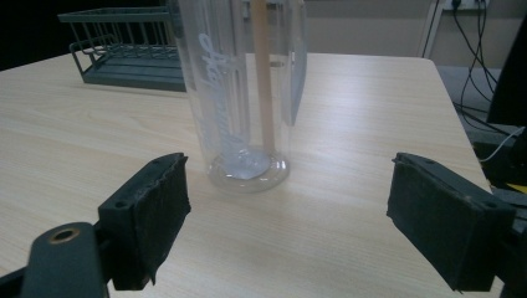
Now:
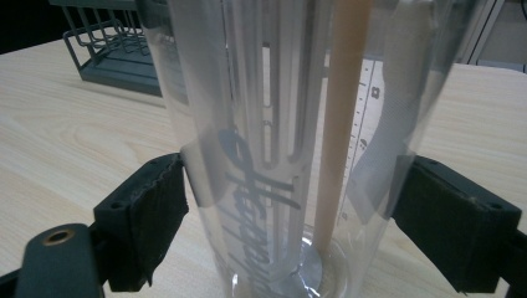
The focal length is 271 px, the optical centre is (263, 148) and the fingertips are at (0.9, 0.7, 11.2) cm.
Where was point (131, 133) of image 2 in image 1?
[133, 111]
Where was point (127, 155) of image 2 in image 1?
[133, 123]
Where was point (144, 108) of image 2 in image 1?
[141, 97]
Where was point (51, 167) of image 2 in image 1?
[75, 133]
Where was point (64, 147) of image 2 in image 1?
[81, 122]
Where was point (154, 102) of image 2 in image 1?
[149, 93]
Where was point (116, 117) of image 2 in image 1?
[119, 103]
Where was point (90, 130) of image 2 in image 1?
[99, 112]
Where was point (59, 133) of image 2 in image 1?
[74, 115]
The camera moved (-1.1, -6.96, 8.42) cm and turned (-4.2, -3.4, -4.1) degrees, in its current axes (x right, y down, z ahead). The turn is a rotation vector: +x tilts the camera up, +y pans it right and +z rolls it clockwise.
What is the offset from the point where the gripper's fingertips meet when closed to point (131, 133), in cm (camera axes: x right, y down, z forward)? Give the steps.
Match in image 1: (133, 111)
Lens distortion: small
Corrected for the turn = (133, 111) rotated by (4.2, 3.4, 4.1) degrees = (154, 83)
Disparity in y = 83 − 133 = -50 px
Pixels from centre = 83 − 148 = -65 px
Depth = (focal length × move down − pixels from centre × move ahead) / disparity = (271 × (-6.96) − (-65) × 8.42) / (-50) = (-1886.16 − (-547.3)) / (-50) = -1338.86 / (-50) = 26.8 cm
Right of the camera = (x − centre x) × depth / focal length = (131 − 263) × 26.8 / 271 = -13.1 cm
Down from the camera = (y − centre y) × depth / focal length = (133 − 148) × 26.8 / 271 = -1.5 cm
Offset = (right, down, depth) − fingertips = (-13.1, -1.5, 26.8) − (0.9, 0.7, 11.2) = (-14.0, -2.2, 15.6) cm
Would the fingertips close on that exact spot? no
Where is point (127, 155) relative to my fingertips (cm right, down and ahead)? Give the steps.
Match in image 1: (133, 123)
Lens distortion: small
Corrected for the turn = (133, 123) rotated by (4.2, 3.4, 4.1) degrees = (154, 95)
Disparity in y = 95 − 155 = -60 px
Pixels from centre = 95 − 148 = -53 px
Depth = (focal length × move down − pixels from centre × move ahead) / disparity = (271 × (-6.96) − (-53) × 8.42) / (-60) = (-1886.16 − (-446.26)) / (-60) = -1439.9 / (-60) = 24.0 cm
Right of the camera = (x − centre x) × depth / focal length = (127 − 263) × 24.0 / 271 = -12.0 cm
Down from the camera = (y − centre y) × depth / focal length = (155 − 148) × 24.0 / 271 = 0.6 cm
Offset = (right, down, depth) − fingertips = (-12.0, 0.6, 24.0) − (0.9, 0.7, 11.2) = (-12.9, -0.1, 12.8) cm
Would the fingertips close on that exact spot? no
